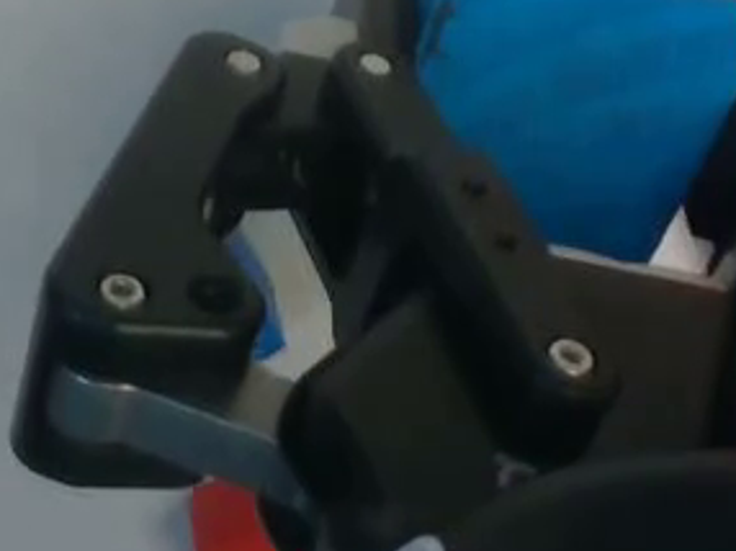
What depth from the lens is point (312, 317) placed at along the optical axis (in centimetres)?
41.0

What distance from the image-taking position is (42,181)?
0.377 m

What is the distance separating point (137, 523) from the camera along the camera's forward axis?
43.8 centimetres

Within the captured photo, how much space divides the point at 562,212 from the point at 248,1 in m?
0.167

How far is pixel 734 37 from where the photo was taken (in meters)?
0.199

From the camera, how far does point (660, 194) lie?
212 millimetres

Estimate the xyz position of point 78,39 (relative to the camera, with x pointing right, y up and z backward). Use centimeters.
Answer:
(-6.7, 5.5, -36.0)

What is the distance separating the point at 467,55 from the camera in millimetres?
203

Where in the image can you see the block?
(585, 68)

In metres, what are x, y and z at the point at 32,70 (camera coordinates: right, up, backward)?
(-0.078, 0.048, -0.362)

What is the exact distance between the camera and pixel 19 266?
1.274ft

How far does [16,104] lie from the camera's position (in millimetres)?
366

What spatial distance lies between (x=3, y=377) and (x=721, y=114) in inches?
9.80
